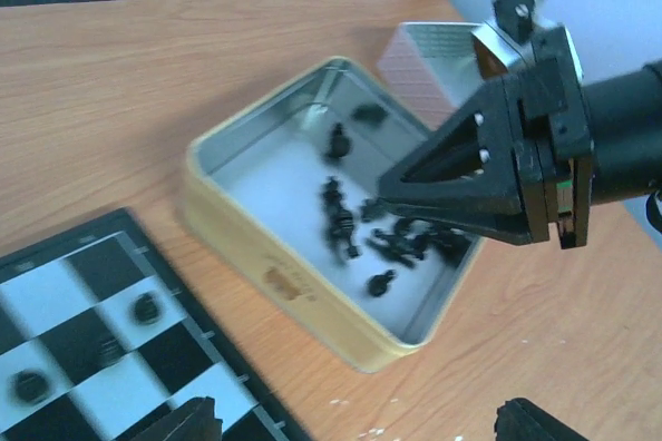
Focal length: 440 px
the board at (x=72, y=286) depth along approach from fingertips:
13 centimetres.
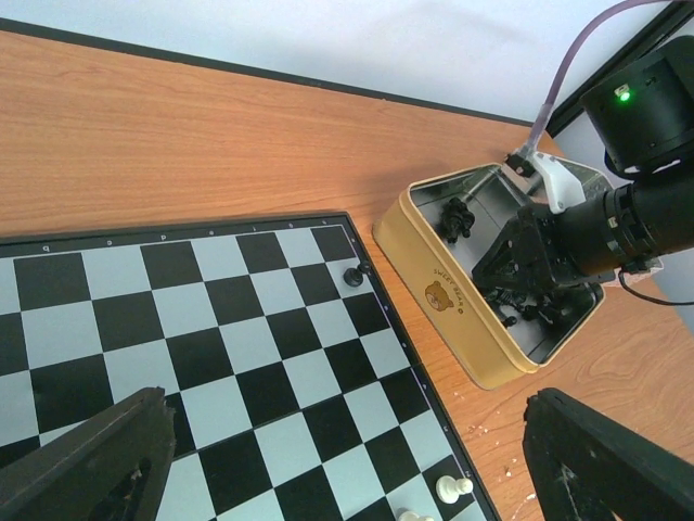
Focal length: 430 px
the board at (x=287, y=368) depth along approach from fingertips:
14 centimetres.
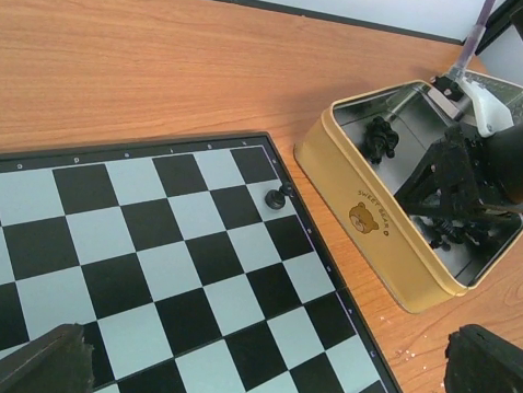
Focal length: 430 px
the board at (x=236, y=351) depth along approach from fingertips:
12 centimetres.
